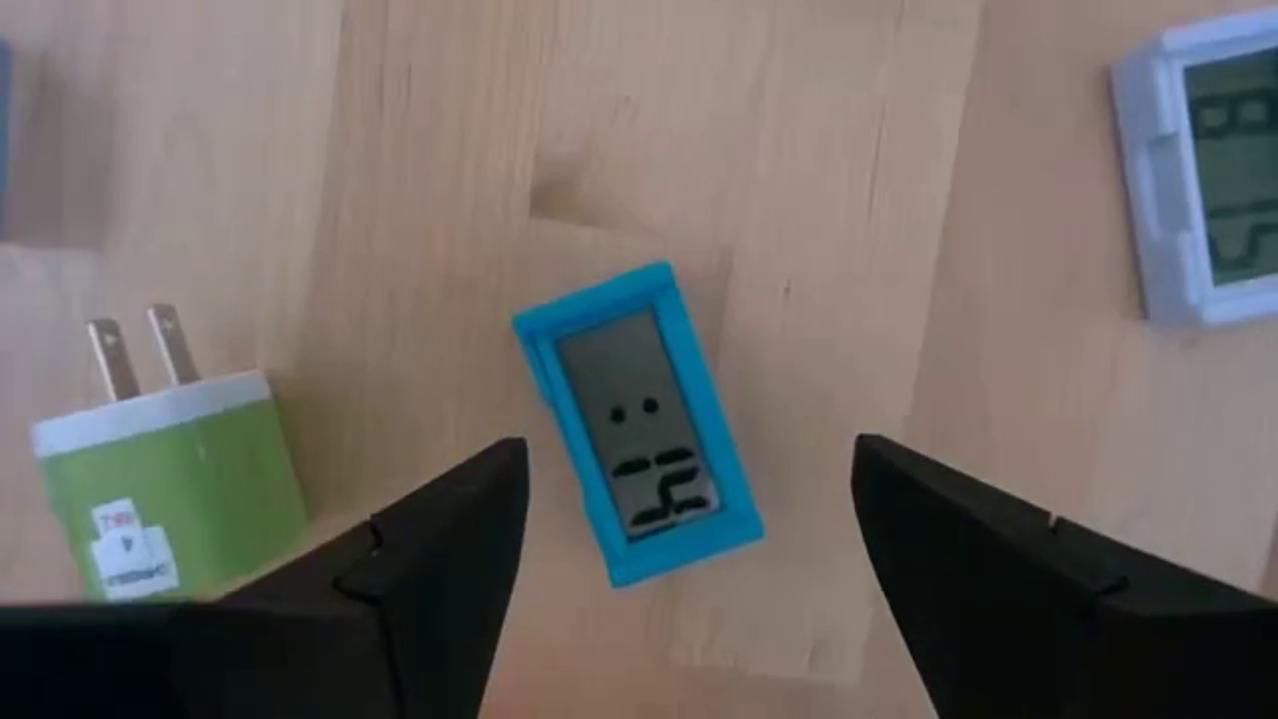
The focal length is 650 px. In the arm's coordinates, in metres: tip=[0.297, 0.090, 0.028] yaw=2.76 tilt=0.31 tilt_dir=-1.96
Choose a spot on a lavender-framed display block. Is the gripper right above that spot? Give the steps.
Lavender-framed display block: pixel (1209, 160)
Where the gripper would land: (687, 439)
Gap right in the image: about 0.113 m
Gap up in the image: about 0.059 m
Image right, in the arm's axes = (cos(yaw), sin(yaw)) = (cos(2.76), sin(2.76)) = (-0.928, 0.372)
Image up, in the arm's axes = (-sin(yaw), cos(yaw)) = (-0.372, -0.928)
Move = gap right * image right + gap up * image up = 0.113 * (-0.928, 0.372) + 0.059 * (-0.372, -0.928) = (-0.127, -0.013) m
New position = tip + move = (0.297, 0.090) + (-0.127, -0.013) = (0.170, 0.077) m
Distance to move = sqrt((-0.127)^2 + (-0.013)^2) = 0.128 m
Lined up (within 0.02 m)? 0.128 >= 0.02, so no
